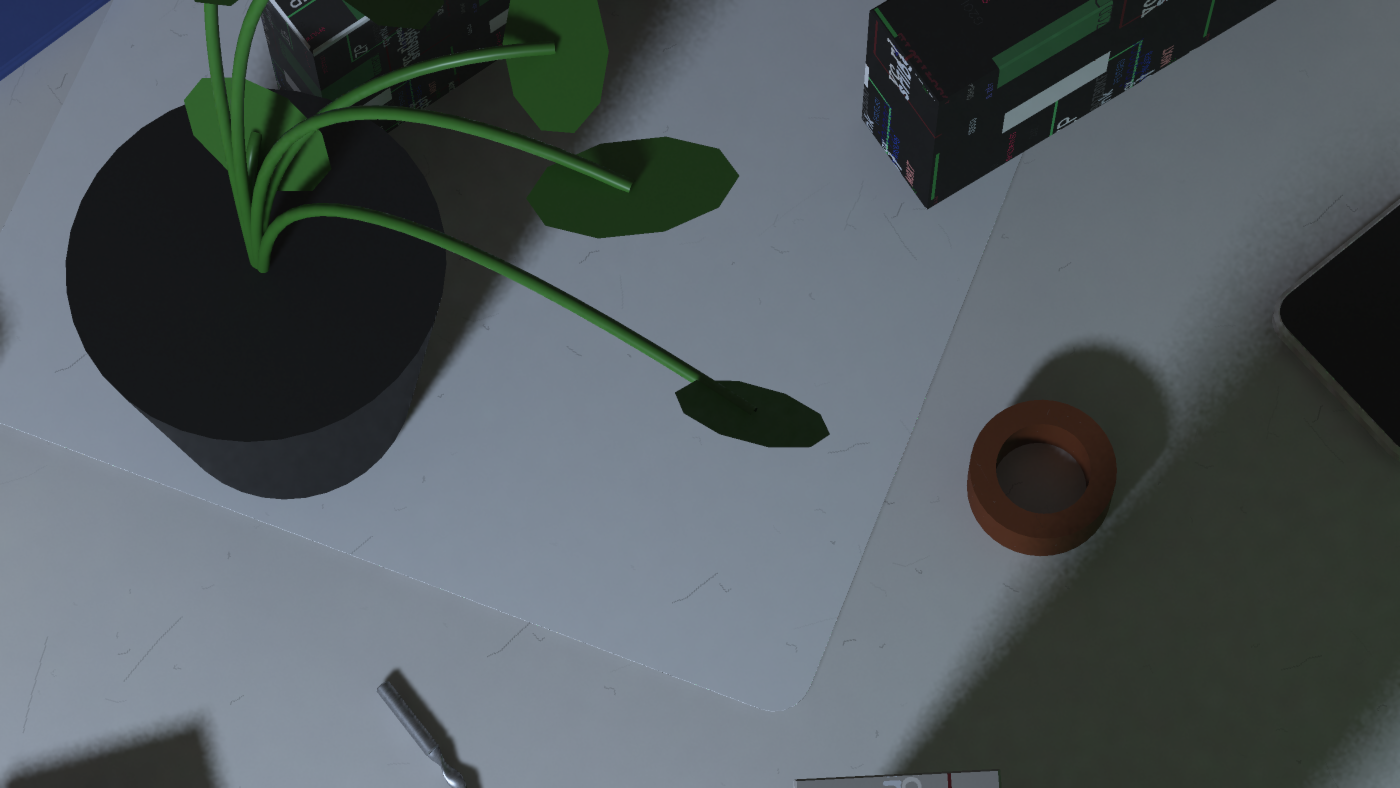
How far off is pixel 187,151 from whoever took this picture? A rough figure will do. Tell me briefly.
Pixel 187,151 sits about 1.4 m away.
How far back from the lens is pixel 656,282? A rough figure will do. Tell me briefly.
Its depth is about 1.5 m.
Estimate the camera's range to pixel 1262,644. A rough figure will do. Tell me briefly.
It's roughly 1.4 m from the lens.
So is pixel 1210,18 further from the camera than 3 m, would you say?
no
Could you work out the distance between pixel 303,406 and pixel 1262,644? A rough figure will do. Tell me briefly.
That's roughly 0.3 m.
Give the depth of pixel 1325,436 relative to the camera. A rough figure will do. Tell me briefly.
1.4 m or so.
Tell me the distance from the viewpoint to pixel 303,406. A rough figure will do. Tell me briefly.
Pixel 303,406 sits about 1.3 m away.
If I'm looking through this camera, how far away is pixel 187,351? A rough figure will do. Tell me briefly.
Pixel 187,351 sits about 1.3 m away.
